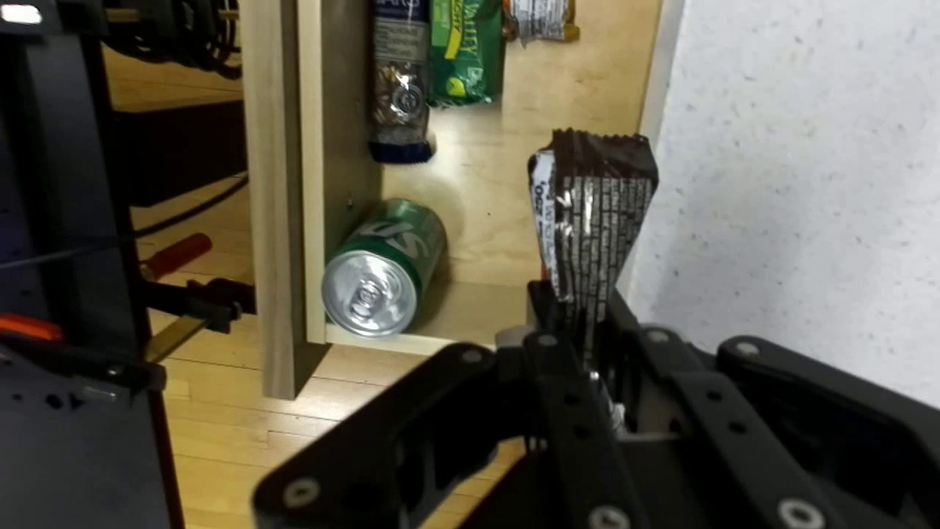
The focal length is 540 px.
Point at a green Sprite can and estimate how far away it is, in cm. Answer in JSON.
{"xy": [380, 267], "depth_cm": 28.8}
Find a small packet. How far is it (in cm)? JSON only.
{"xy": [399, 145], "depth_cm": 35.3}
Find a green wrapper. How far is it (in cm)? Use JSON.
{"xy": [481, 81], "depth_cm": 31.8}
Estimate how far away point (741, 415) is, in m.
0.090
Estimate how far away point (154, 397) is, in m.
0.361
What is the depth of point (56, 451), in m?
0.374
